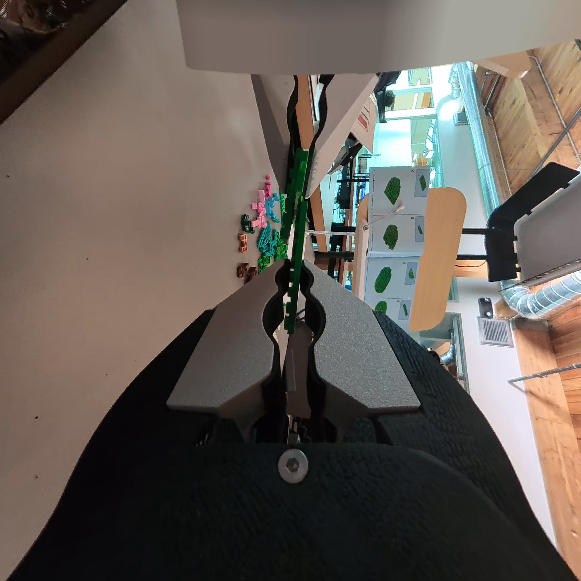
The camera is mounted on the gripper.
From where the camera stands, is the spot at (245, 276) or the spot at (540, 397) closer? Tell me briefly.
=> The spot at (245, 276), it seems.
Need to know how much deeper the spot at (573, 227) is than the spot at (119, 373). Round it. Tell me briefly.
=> It's 40 centimetres farther away.
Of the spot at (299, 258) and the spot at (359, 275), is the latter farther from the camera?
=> yep
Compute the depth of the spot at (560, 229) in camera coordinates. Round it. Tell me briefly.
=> The spot at (560, 229) sits about 62 centimetres away.
